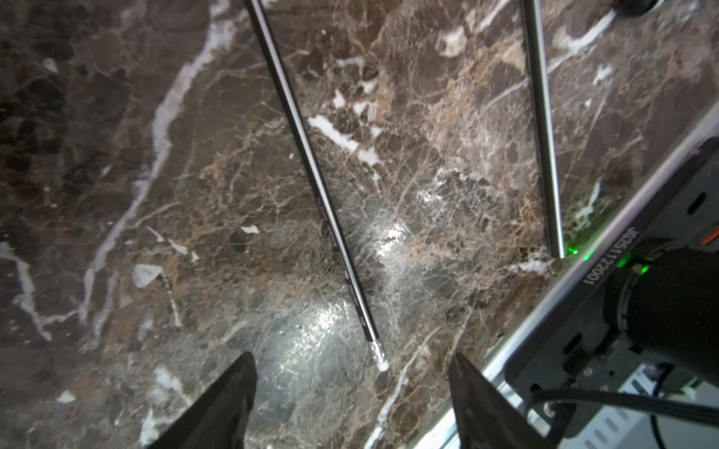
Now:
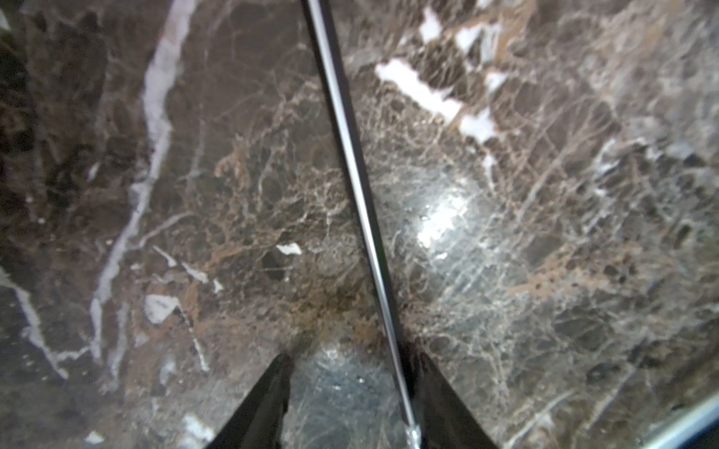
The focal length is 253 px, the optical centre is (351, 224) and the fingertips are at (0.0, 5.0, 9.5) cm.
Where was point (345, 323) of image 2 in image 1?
[288, 283]
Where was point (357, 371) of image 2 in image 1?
[295, 320]
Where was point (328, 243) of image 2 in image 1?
[277, 226]
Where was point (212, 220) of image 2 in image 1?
[195, 208]
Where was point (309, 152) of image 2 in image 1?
[266, 165]
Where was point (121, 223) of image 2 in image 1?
[122, 208]
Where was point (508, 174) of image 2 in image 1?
[387, 185]
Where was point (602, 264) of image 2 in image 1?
[445, 241]
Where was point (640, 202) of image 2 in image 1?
[460, 204]
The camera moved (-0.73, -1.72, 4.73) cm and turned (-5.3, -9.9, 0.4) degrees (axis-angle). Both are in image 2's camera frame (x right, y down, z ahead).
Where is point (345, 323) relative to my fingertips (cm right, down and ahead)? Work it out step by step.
Match in image 1: (288, 283)
Lens distortion: small
Without the rotation = (288, 283) rotated by (5.3, 9.9, -0.4) degrees = (334, 258)
Shift in y = 258 - 323 = -65 px
Pixels from centre = 258 - 224 = 34 px
Depth = (focal length × move down - pixels from centre × move ahead) / shift = (253 × (-1.72) - 34 × 4.73) / (-65) = (-435.16 - 160.82) / (-65) = -595.98 / (-65) = 9.2 cm
Right of the camera ≈ -0.2 cm
Down from the camera ≈ 3.4 cm
Offset = (right, down, depth) - fingertips = (-0.2, 3.4, 9.2) - (0.0, 5.0, 9.5) = (-0.2, -1.6, -0.3) cm
Between the fingers? maybe
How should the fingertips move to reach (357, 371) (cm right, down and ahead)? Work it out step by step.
Match in image 1: (295, 320)
Lens distortion: small
Without the rotation = (295, 320) rotated by (5.3, 9.9, -0.4) degrees = (341, 292)
Shift in y = 292 - 371 = -79 px
Pixels from centre = 292 - 224 = 68 px
Depth = (focal length × move down - pixels from centre × move ahead) / shift = (253 × (-1.72) - 68 × 4.73) / (-79) = (-435.16 - 321.64) / (-79) = -756.8 / (-79) = 9.6 cm
Right of the camera ≈ 0.2 cm
Down from the camera ≈ 5.2 cm
Offset = (right, down, depth) - fingertips = (0.2, 5.2, 9.6) - (0.0, 5.0, 9.5) = (0.2, 0.2, 0.1) cm
Between the fingers? yes
